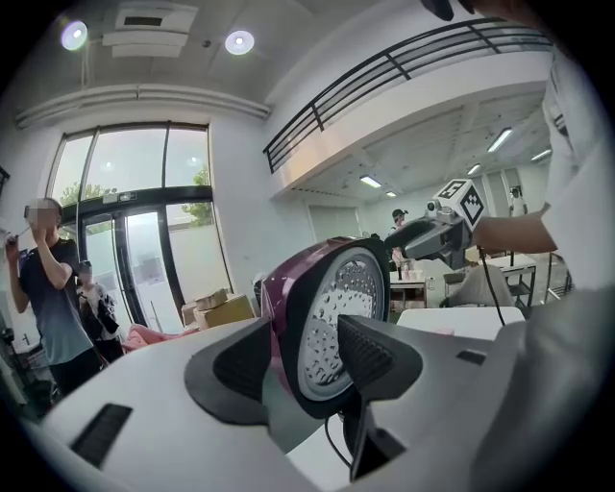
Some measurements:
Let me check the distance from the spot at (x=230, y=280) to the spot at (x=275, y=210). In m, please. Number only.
1.8
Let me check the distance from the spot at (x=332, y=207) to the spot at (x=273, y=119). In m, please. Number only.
3.3
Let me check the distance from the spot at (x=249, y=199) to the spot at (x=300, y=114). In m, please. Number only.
2.0
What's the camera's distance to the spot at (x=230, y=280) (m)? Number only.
2.6
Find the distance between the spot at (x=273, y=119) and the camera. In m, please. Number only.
3.1
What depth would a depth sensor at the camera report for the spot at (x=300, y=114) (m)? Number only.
2.3
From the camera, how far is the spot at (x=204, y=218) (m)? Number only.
2.5
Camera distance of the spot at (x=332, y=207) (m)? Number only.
5.0
